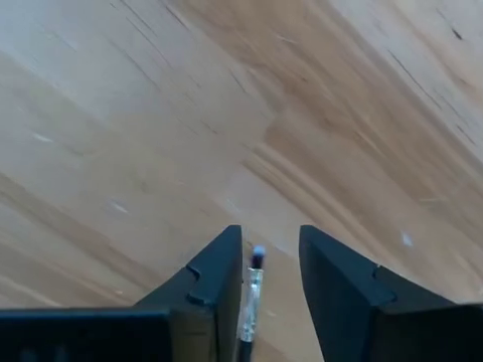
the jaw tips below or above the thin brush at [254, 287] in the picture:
Above.
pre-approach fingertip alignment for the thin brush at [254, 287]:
0.7 cm left; 2.9 cm down.
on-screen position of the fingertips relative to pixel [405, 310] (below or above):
Above.
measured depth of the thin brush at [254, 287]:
12.9 cm.
